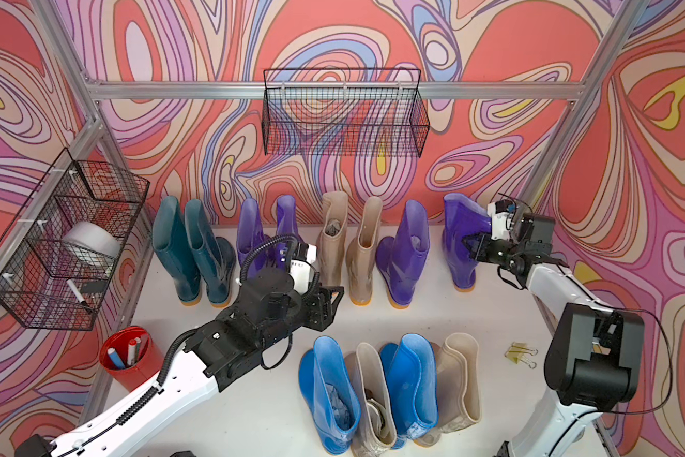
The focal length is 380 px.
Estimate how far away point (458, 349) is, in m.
0.672
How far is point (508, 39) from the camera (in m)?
0.843
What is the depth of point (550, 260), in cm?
71.6
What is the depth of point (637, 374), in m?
0.505
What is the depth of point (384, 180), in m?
1.147
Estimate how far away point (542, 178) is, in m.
1.092
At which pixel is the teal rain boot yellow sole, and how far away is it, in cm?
(175, 252), 83.4 cm
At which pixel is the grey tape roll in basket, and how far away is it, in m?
(94, 242), 0.745 m
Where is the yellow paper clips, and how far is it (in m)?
(521, 349), 0.932 m
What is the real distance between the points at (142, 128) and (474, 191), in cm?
97.3
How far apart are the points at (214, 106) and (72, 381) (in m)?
0.740
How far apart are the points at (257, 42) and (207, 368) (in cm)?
73.2
